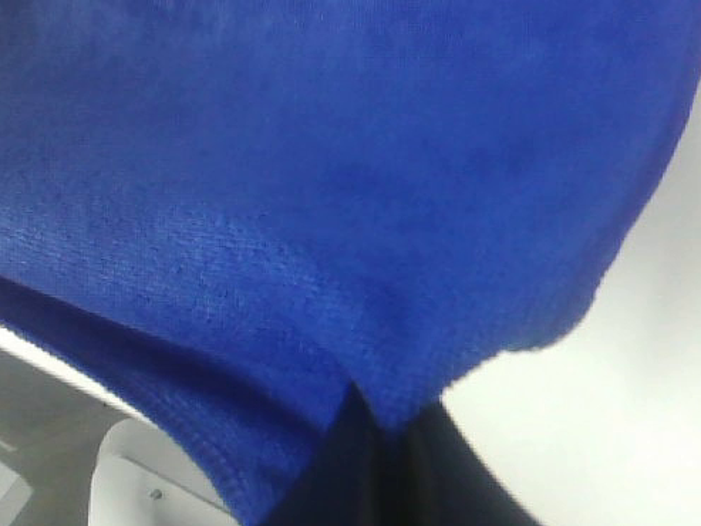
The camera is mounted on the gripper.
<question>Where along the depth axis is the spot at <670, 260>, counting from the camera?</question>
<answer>The z-distance from the camera to the spot at <670, 260> is 21.2 cm.</answer>
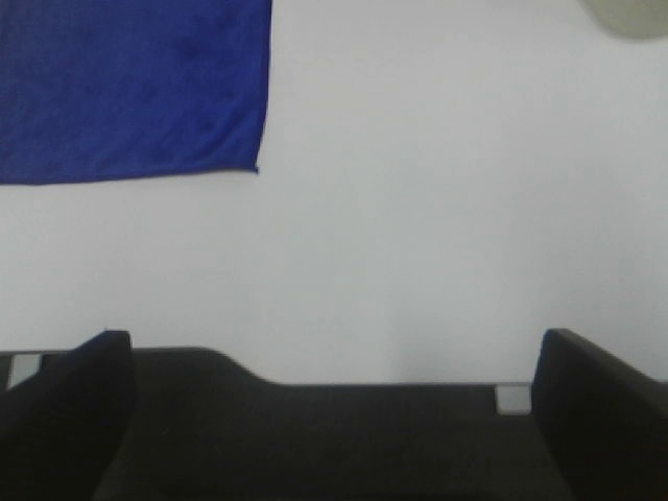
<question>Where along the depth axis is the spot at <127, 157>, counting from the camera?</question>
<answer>The z-distance from the camera to the spot at <127, 157> is 38.2 cm.</answer>
